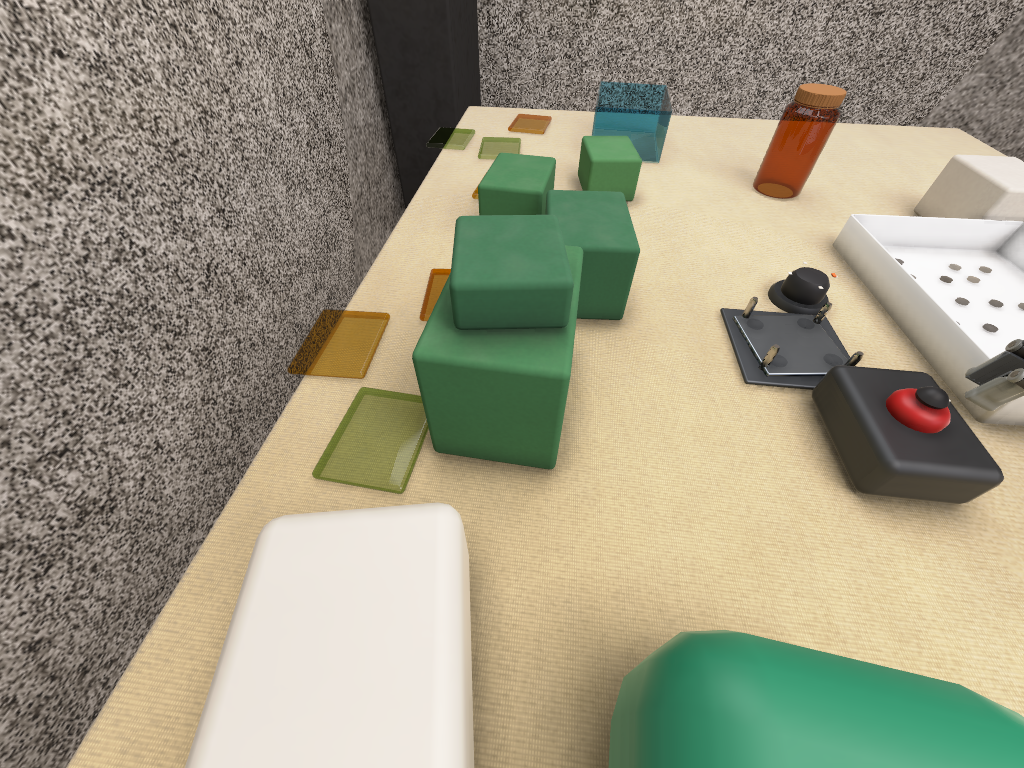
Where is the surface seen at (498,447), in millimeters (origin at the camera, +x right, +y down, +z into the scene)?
(-16, 77, 509)

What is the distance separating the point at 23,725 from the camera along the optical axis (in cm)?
75.3

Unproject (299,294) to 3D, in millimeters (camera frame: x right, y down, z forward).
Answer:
(-740, -312, 1463)

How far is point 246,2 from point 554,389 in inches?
56.49

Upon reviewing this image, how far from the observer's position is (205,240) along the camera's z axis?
1049 millimetres

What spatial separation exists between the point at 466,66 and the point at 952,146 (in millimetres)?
1870

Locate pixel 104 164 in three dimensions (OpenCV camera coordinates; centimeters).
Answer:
(-77.7, -41.9, 80.1)

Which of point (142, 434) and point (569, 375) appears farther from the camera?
point (142, 434)

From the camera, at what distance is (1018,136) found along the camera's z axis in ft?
7.470

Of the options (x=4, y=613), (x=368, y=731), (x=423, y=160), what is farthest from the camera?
(x=423, y=160)

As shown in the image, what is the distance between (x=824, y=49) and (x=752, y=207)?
1.925 m

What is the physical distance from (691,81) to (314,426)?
2690 millimetres

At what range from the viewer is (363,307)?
0.750m

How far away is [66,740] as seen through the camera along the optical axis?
0.829m

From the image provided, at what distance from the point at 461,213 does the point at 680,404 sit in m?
0.679

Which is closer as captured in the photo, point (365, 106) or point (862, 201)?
point (862, 201)

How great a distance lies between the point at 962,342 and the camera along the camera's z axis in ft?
2.015

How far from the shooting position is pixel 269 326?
132.1cm

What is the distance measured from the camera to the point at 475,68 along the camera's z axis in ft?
7.069

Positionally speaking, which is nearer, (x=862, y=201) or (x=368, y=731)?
(x=368, y=731)

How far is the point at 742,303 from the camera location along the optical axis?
76.7 centimetres

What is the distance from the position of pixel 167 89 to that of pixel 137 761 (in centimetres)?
119.1

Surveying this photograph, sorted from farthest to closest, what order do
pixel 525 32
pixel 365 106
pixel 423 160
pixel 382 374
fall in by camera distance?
1. pixel 525 32
2. pixel 423 160
3. pixel 365 106
4. pixel 382 374
